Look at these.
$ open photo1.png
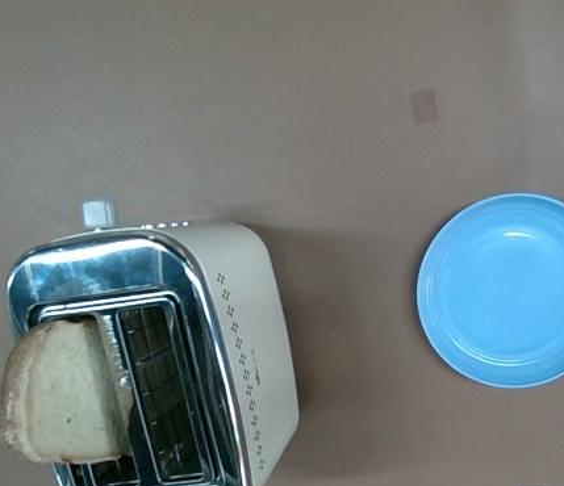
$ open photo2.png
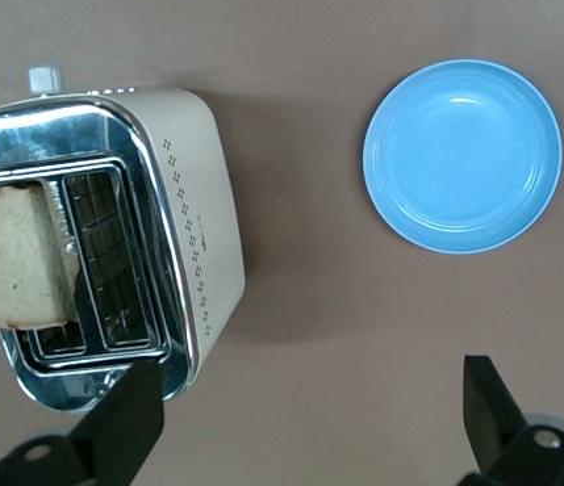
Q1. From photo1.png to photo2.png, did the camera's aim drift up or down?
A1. down

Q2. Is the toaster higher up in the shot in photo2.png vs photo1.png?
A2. yes

